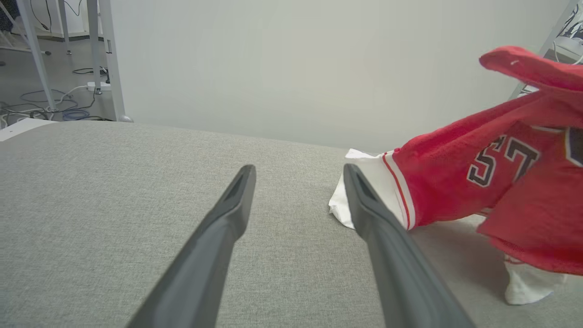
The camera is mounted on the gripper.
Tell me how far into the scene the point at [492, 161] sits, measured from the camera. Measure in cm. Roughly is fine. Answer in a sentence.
The image puts the point at [492, 161] at a depth of 21 cm.
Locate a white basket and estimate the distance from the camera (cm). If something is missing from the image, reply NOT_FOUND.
NOT_FOUND
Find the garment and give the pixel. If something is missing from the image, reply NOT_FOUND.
[492, 178]
